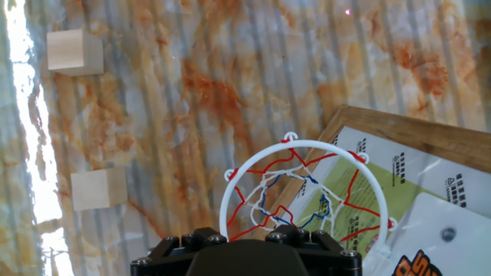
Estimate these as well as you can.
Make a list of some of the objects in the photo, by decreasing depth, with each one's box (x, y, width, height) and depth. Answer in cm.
- mini basketball hoop: [219, 132, 178, 124], 56.3 cm
- wooden cube: [47, 29, 57, 47], 53.4 cm
- wooden cube: [71, 167, 56, 44], 53.1 cm
- wooden framed board: [270, 106, 221, 104], 28.9 cm

